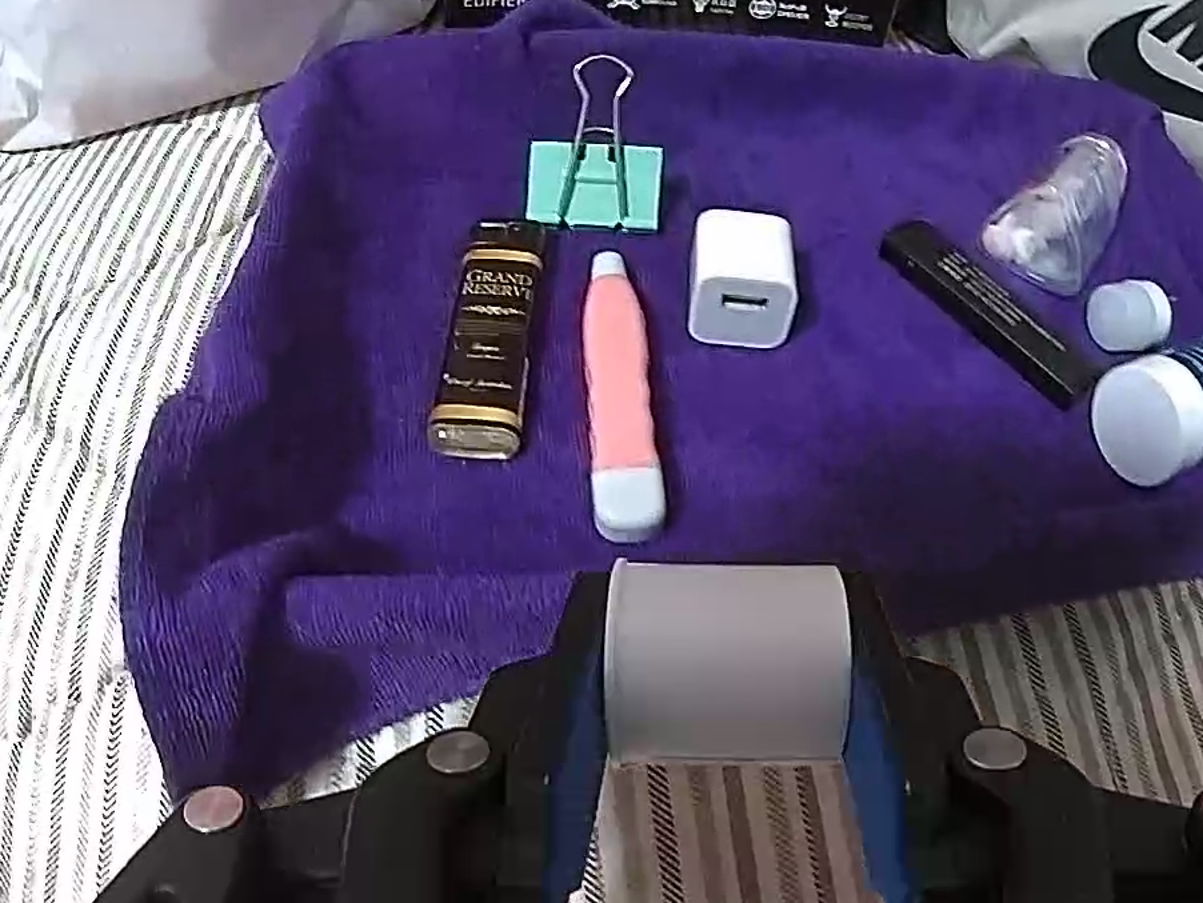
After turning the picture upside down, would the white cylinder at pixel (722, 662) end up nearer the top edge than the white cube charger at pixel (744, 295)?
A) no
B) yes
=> B) yes
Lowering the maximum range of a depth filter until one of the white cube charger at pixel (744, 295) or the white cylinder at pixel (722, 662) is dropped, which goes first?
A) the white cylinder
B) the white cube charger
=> B) the white cube charger
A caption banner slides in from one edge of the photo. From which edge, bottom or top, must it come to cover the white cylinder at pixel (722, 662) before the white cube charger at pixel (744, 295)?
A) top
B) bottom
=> B) bottom
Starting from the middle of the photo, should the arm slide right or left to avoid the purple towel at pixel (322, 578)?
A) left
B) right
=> B) right
